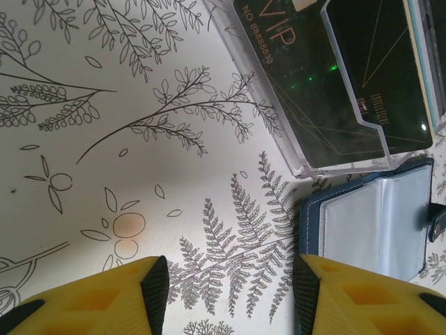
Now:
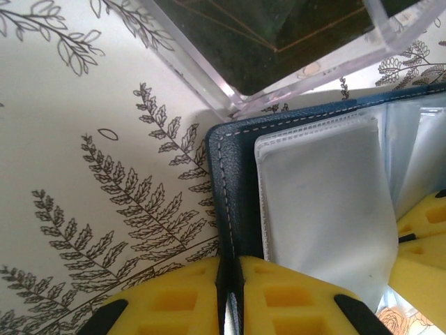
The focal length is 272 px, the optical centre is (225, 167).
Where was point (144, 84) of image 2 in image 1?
[264, 151]
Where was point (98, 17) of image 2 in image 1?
[254, 117]
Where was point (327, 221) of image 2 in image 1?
[336, 241]
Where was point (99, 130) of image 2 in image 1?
[240, 172]
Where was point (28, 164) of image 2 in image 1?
[208, 183]
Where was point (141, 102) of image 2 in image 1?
[261, 160]
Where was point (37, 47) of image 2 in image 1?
[228, 128]
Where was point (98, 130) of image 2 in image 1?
[240, 172]
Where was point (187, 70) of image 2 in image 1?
[283, 147]
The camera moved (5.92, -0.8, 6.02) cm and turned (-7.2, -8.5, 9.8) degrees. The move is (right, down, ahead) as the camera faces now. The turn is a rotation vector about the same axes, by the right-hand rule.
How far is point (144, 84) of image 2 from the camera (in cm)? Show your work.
Match in image 1: (264, 151)
Lens distortion: small
Corrected for the turn = (264, 151) rotated by (7.2, 8.5, -9.8) degrees = (301, 105)
Shift in x = 301 - 144 = 157 px
Pixels from centre = 301 - 225 = 76 px
Depth = (focal length · move right - pixels from centre · move ahead) / shift = (272 · 5.92 - 76 · 6.02) / 157 = (1610.24 - 457.52) / 157 = 1152.72 / 157 = 7.3 cm
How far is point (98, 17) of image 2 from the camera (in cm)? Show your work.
Match in image 1: (254, 117)
Lens distortion: small
Corrected for the turn = (254, 117) rotated by (7.2, 8.5, -9.8) degrees = (285, 71)
Shift in x = 285 - 98 = 187 px
Pixels from centre = 285 - 225 = 60 px
Depth = (focal length · move right - pixels from centre · move ahead) / shift = (272 · 5.92 - 60 · 6.02) / 187 = (1610.24 - 361.2) / 187 = 1249.04 / 187 = 6.7 cm
